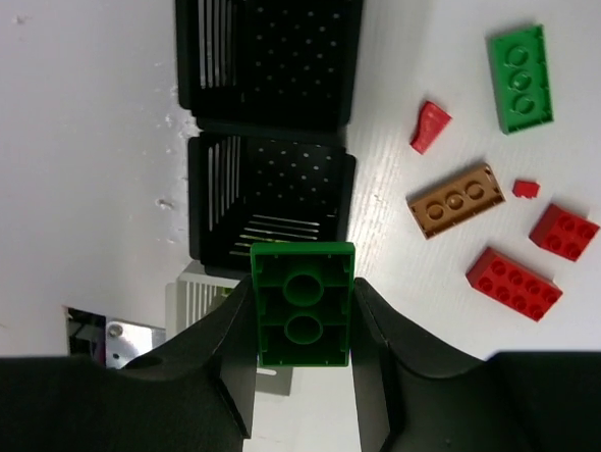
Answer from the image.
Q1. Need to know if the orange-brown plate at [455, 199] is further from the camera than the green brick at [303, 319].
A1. Yes.

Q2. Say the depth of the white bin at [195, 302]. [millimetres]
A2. Close to 277 mm.

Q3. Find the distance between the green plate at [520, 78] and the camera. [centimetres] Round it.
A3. Around 26 cm.

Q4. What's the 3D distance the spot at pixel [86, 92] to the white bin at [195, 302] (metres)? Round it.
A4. approx 0.18 m

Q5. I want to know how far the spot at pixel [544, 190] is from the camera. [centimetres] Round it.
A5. I'd say 29 cm.

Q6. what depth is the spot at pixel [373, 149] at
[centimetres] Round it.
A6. About 30 cm from the camera.

